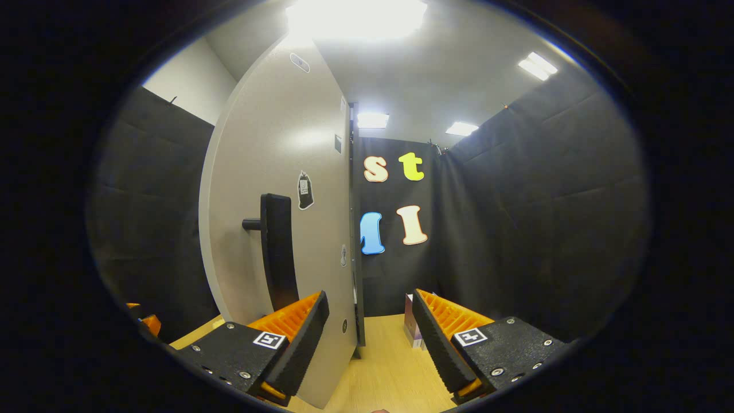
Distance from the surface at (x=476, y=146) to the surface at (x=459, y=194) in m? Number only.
0.381
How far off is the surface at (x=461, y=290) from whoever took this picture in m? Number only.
0.867
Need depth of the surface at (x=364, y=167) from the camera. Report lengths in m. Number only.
1.239
